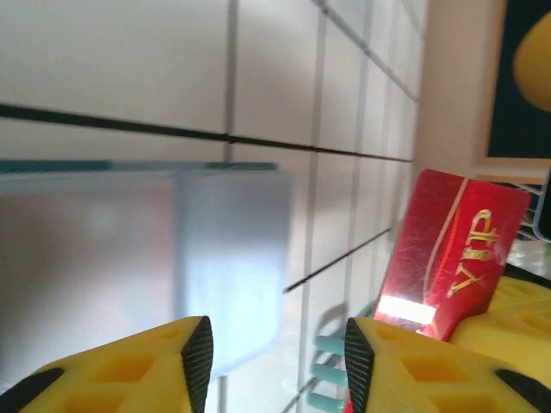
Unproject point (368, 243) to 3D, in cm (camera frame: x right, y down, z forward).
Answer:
(11.4, 4.2, 40.9)

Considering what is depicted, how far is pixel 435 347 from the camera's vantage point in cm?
7.2

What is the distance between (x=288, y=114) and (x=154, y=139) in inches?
4.15

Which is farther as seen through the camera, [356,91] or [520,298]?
[356,91]

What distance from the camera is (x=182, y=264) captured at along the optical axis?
0.136m

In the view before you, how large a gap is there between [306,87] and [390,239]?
33.1 cm

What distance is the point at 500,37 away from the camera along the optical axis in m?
0.557

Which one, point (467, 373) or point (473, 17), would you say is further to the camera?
point (473, 17)

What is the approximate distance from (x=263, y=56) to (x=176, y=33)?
6.3cm

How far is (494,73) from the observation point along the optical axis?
565mm

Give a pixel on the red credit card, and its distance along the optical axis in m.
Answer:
(451,249), 0.103 m

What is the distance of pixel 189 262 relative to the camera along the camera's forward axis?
5.45 inches

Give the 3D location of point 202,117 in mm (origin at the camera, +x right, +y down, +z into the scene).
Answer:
(-32, -41, 152)

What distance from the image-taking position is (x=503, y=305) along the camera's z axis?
0.127 meters

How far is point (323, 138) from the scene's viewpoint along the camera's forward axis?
26.4 cm

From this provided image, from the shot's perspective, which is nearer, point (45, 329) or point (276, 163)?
point (45, 329)

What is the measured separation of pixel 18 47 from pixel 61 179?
0.037m

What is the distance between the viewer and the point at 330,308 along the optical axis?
32.0cm
